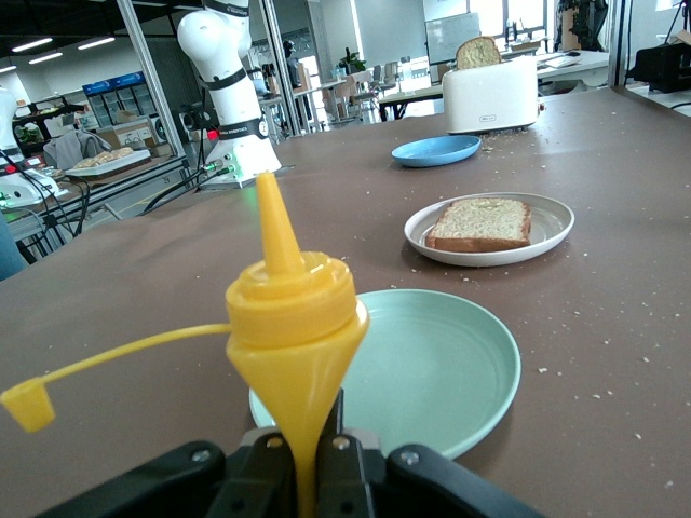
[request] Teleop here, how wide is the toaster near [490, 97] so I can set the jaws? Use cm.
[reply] The span of the toaster near [490, 97] from edge to edge is 15.0 centimetres.
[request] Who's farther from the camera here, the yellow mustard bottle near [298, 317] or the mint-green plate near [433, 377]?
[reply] Of the yellow mustard bottle near [298, 317] and the mint-green plate near [433, 377], the camera is farther from the mint-green plate.
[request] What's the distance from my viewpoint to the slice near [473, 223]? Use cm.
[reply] From the lens, the slice near [473, 223] is about 50.9 centimetres away.
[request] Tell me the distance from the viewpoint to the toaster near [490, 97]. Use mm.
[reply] From the lens, the toaster near [490, 97] is about 1034 millimetres away.
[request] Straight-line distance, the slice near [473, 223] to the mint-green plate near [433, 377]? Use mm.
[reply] The straight-line distance between the slice near [473, 223] and the mint-green plate near [433, 377] is 250 millimetres.
